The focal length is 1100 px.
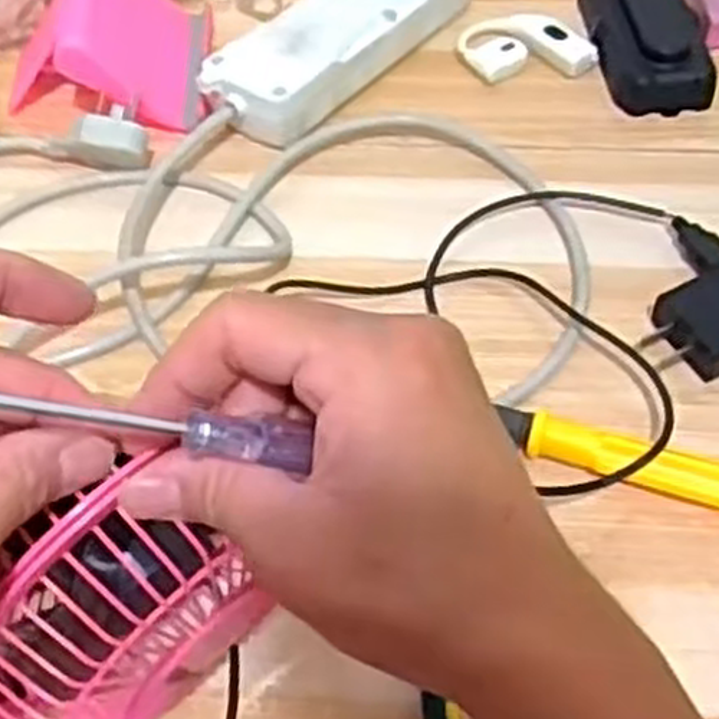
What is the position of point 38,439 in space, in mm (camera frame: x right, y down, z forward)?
(-74, 18, 254)

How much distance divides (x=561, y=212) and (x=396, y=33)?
0.135m

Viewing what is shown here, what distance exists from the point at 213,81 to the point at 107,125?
0.057 meters

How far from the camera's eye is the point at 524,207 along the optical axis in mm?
517

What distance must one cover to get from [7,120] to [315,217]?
6.89 inches

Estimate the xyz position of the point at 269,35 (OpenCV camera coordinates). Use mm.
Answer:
(-44, -159, 550)

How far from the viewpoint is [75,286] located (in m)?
0.264

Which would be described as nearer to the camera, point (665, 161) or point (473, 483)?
point (473, 483)

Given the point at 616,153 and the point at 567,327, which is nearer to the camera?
the point at 567,327

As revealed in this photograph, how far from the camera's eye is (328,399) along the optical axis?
233mm

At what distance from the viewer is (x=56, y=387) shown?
26.5 centimetres

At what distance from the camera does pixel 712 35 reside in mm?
590

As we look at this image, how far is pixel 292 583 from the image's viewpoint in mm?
237

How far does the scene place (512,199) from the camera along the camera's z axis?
513 mm

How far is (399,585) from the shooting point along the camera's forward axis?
0.754 ft

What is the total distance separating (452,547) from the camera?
0.228 m

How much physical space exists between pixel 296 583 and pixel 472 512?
0.041m

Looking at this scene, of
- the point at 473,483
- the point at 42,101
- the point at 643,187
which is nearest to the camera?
the point at 473,483

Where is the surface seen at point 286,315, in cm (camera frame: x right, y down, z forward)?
(-1.6, -1.0, 24.3)

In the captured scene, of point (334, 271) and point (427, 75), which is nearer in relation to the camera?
point (334, 271)

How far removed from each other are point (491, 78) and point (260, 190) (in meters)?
0.143

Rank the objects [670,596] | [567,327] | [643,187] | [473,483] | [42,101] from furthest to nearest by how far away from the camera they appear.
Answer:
[42,101] → [643,187] → [567,327] → [670,596] → [473,483]
